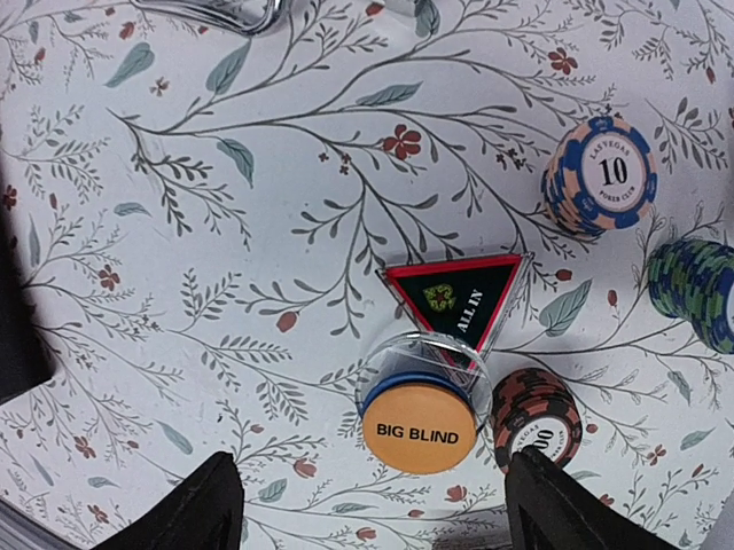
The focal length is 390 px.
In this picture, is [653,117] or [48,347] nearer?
[653,117]

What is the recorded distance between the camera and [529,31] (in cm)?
15.1

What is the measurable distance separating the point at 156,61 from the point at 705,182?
0.980 ft

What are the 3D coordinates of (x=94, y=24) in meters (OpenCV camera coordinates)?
(-0.161, -0.145, 0.158)

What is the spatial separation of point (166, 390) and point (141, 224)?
87mm

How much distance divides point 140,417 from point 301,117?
18.1cm

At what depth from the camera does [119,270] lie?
174mm

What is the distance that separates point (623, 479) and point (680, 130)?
202mm

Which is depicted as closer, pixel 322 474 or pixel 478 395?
pixel 478 395

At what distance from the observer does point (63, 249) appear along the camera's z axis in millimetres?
175

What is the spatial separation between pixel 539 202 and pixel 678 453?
18.8 cm

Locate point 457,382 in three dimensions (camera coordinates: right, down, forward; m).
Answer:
(0.036, 0.045, 0.153)

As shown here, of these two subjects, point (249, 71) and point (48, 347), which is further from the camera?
point (48, 347)

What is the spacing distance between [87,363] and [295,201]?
0.513ft

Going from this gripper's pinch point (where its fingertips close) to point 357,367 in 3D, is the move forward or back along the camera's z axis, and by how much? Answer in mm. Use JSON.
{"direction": "forward", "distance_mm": 81}

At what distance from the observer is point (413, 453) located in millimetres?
157

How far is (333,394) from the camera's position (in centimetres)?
17.7

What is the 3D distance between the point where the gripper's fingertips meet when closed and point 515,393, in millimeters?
85

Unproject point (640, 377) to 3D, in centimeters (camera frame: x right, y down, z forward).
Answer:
(14.5, 5.6, 16.9)

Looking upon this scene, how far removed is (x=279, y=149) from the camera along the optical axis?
0.164 m

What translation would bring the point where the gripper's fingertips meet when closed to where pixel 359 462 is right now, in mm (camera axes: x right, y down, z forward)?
(-6, 43, 87)

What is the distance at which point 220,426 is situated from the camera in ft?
0.596

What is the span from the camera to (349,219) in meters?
0.166

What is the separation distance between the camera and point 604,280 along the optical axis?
0.164 m

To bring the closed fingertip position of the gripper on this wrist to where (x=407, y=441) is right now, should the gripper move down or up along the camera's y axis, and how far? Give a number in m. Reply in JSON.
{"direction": "down", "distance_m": 0.020}
